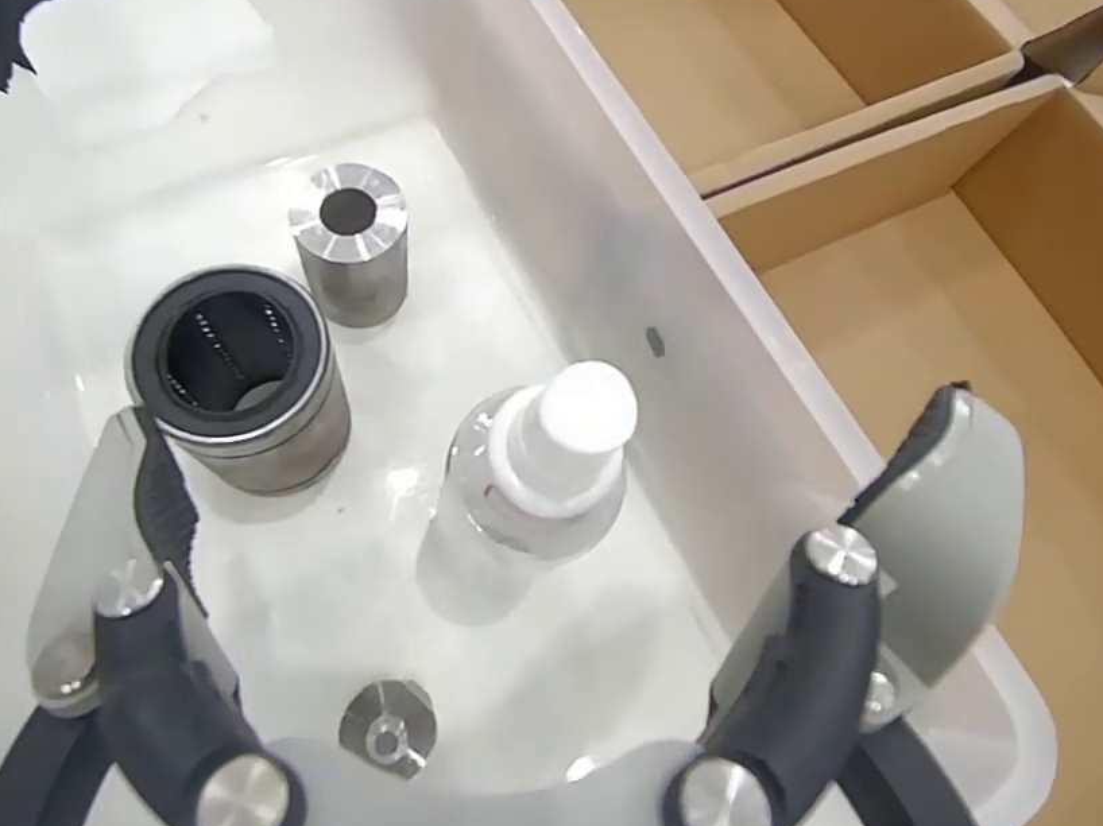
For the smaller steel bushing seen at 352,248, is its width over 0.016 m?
Yes

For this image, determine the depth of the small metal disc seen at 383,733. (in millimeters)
158 mm or so.

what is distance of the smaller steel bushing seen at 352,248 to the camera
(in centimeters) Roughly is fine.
Around 20 cm.

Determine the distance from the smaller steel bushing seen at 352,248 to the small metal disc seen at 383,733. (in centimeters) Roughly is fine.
14 cm or so.

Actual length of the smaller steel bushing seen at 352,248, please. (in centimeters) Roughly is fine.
close to 6 cm

